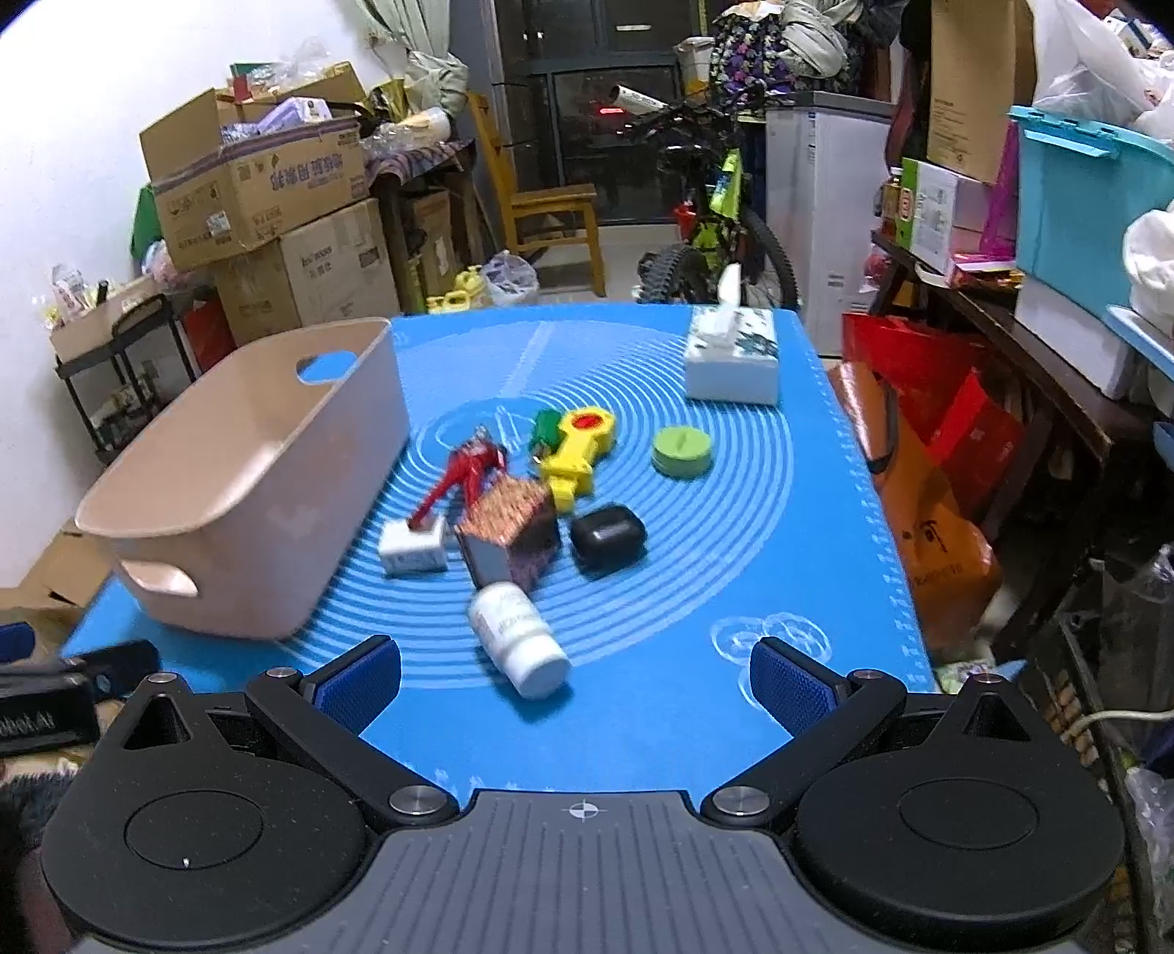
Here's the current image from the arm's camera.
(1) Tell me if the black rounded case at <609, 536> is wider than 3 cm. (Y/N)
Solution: Y.
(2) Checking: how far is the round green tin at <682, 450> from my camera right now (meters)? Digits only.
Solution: 0.424
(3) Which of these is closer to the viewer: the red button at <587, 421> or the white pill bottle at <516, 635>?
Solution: white pill bottle
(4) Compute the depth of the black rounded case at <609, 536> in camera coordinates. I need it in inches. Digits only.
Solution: 13.9
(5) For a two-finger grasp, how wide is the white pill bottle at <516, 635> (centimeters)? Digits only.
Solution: 3.6
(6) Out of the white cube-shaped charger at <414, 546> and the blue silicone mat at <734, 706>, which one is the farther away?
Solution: white cube-shaped charger
